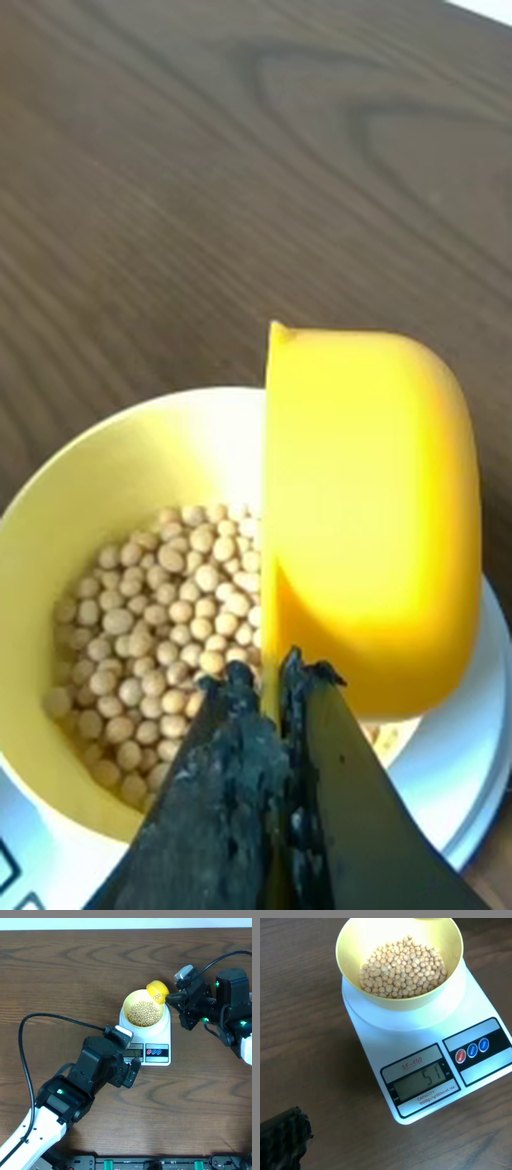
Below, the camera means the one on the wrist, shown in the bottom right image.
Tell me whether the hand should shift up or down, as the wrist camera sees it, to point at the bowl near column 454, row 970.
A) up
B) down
A
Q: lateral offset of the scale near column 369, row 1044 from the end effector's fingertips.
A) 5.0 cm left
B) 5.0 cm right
A
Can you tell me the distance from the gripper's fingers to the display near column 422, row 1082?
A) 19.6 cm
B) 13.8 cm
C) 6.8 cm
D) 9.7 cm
B
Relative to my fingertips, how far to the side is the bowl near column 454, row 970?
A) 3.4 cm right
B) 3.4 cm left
A
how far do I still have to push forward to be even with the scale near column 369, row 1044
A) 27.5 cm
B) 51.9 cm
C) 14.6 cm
C
